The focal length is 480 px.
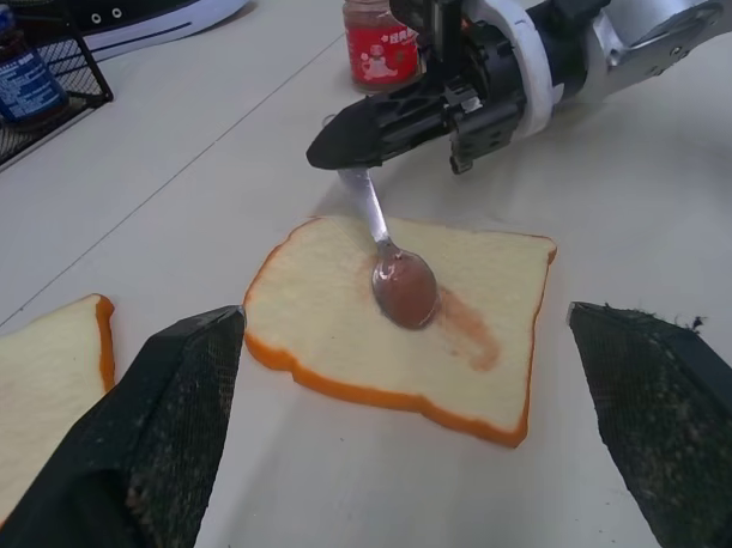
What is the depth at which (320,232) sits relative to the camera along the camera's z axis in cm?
27.2

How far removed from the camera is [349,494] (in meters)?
0.179

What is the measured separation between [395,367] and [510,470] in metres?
0.061

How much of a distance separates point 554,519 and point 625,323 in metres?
0.117

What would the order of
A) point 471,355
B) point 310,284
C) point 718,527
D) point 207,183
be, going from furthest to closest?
point 207,183 → point 310,284 → point 471,355 → point 718,527

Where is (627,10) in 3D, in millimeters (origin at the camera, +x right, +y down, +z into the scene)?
(119, -121, 214)

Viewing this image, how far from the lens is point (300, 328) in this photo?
228 mm

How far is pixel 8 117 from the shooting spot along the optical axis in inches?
15.77

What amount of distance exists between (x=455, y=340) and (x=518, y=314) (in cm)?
3.2

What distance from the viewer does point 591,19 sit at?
0.217m

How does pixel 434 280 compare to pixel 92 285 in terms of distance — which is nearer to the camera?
pixel 434 280

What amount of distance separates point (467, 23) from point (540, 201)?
0.107m

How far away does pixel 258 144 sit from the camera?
0.359 m

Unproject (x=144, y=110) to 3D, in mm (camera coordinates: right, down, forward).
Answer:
(-197, -146, 421)

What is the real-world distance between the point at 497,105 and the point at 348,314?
123 millimetres

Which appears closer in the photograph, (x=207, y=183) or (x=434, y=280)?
(x=434, y=280)

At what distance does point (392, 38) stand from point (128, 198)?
223 mm

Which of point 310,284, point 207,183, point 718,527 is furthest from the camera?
point 207,183

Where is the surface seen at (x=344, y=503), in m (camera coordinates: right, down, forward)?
(-0.008, 0.087, 0.178)

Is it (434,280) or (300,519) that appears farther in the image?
(434,280)

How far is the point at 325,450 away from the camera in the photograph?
0.192 meters

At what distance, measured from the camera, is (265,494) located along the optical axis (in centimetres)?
18.3

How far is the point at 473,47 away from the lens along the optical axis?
0.733ft
